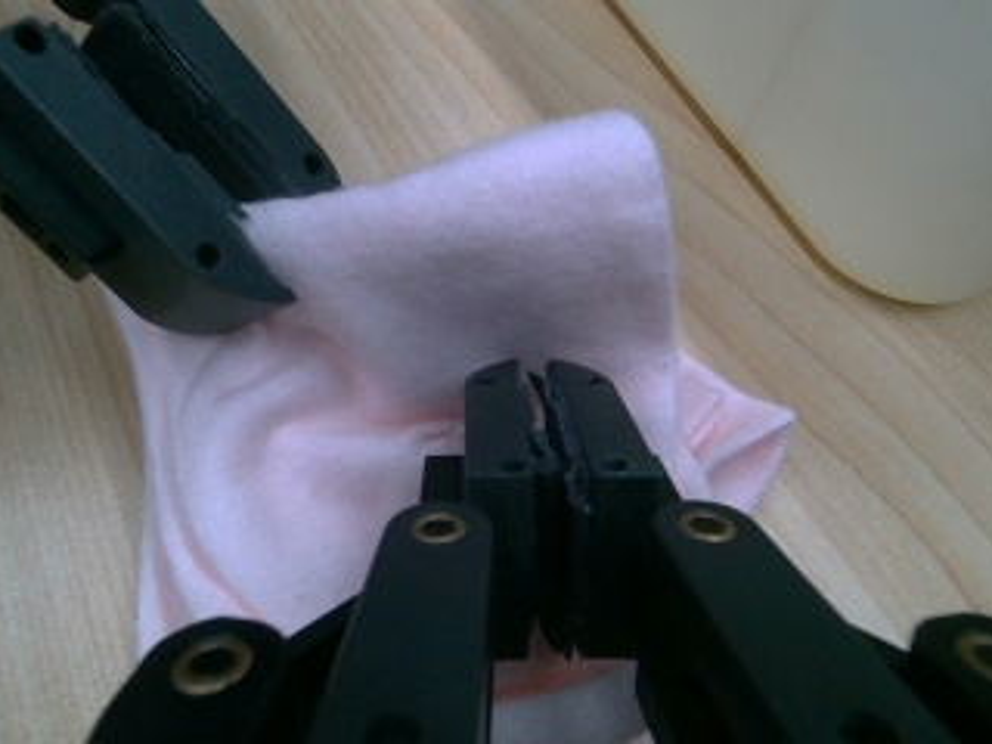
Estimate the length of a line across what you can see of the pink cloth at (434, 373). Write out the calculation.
Physical size ≈ 8.6 cm
Edge pixels: (147, 451), (673, 309)
Size in the image = √((673 - 147)² + (451 - 309)²) = 545 px
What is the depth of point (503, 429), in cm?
7.5
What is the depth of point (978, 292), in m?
0.146
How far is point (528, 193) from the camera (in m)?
0.080
